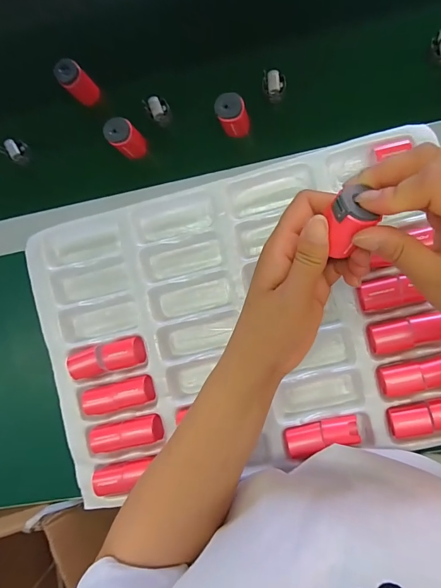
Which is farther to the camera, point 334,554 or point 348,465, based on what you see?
point 348,465

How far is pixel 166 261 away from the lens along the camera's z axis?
1.356 feet

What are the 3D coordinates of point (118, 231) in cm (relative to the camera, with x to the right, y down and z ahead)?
(-10.8, -6.6, 41.7)

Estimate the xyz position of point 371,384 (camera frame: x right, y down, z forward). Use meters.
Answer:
(0.155, 0.093, 0.342)

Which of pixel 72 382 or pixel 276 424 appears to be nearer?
pixel 276 424

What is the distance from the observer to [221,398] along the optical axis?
0.26 metres

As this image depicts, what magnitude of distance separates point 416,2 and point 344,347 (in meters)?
0.59

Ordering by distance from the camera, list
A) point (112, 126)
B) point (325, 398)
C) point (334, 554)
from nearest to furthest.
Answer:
point (334, 554)
point (325, 398)
point (112, 126)

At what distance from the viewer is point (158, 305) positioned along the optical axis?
0.42m

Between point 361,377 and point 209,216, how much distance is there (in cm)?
23.8

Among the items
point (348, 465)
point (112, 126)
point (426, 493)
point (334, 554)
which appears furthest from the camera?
point (112, 126)

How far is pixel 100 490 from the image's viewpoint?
0.39 metres

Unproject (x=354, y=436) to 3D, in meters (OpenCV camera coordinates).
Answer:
(0.134, 0.144, 0.335)

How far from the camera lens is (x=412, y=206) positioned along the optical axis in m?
0.18

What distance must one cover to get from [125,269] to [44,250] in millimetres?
95

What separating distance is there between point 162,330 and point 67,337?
11.2 centimetres

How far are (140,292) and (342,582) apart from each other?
0.32m

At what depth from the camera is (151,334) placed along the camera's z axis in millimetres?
407

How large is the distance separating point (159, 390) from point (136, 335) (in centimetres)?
6.5

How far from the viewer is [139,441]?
393 millimetres

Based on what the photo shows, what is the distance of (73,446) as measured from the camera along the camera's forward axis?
0.41 metres

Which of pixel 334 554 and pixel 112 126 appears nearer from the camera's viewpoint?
pixel 334 554

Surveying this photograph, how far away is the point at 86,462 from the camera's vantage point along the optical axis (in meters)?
0.41
